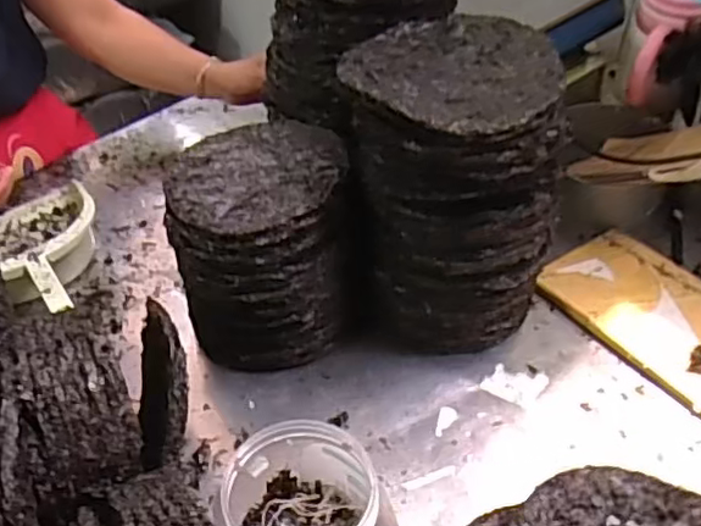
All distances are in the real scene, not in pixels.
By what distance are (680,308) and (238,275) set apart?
0.495 metres

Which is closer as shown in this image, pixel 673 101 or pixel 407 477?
pixel 407 477

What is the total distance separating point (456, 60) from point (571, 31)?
387 millimetres

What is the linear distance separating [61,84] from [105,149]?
100.7 centimetres

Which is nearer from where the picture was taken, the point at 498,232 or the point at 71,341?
the point at 71,341

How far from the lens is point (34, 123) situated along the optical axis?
43.08 inches

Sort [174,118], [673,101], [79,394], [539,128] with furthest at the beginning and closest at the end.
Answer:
[174,118] > [673,101] > [539,128] > [79,394]

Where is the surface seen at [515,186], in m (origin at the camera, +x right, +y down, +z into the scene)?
(0.144, -0.068, 0.691)

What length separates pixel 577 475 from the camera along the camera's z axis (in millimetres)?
530

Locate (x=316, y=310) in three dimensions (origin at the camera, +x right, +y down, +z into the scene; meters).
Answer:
(-0.039, 0.051, 0.785)

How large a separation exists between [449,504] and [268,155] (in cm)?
40.3

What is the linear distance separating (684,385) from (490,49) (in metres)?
0.394

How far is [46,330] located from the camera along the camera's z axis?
61.9 centimetres

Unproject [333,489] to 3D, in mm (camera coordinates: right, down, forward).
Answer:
(-16, 191, 612)

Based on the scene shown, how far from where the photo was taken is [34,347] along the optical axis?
595mm

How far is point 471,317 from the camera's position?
2.612ft

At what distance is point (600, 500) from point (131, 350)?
0.553 metres

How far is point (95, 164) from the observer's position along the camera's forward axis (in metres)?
1.107

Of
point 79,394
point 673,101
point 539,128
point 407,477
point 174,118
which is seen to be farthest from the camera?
point 174,118

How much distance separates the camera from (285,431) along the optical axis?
54.3cm

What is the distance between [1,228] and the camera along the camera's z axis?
3.254 ft

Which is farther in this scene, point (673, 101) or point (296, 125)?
point (673, 101)

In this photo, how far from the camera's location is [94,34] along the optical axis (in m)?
1.066
